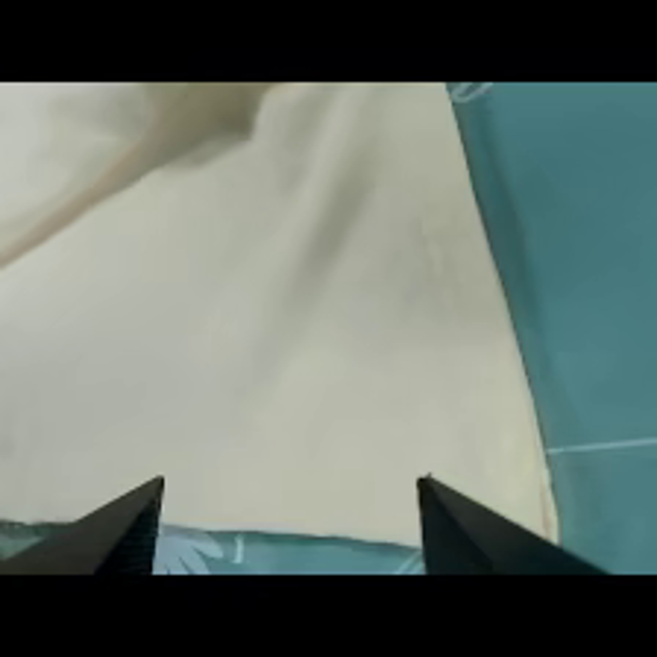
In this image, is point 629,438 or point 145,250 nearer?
point 629,438

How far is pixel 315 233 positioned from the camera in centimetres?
25.2

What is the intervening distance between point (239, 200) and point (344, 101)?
60mm

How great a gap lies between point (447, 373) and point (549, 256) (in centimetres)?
5.3

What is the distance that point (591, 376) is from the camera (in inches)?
8.23

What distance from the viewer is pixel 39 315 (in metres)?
0.360

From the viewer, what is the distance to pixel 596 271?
7.85 inches

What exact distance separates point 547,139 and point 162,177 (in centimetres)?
15.8

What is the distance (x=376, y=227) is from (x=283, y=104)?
57mm

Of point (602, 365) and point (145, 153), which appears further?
point (145, 153)

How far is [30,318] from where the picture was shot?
365 millimetres

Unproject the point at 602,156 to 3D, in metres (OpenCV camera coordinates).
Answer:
(0.090, -0.059, 0.191)

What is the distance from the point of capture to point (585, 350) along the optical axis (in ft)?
0.681

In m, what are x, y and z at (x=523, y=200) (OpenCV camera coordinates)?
(0.073, -0.050, 0.206)

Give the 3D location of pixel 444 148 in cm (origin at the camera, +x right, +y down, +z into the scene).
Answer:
(5.1, -6.9, 21.4)

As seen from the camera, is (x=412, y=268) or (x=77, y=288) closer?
(x=412, y=268)

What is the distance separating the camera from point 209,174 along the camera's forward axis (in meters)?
0.272

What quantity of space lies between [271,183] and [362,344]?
0.071m

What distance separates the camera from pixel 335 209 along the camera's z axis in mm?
244

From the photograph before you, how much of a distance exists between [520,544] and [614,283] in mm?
93

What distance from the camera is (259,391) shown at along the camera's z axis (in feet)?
0.951
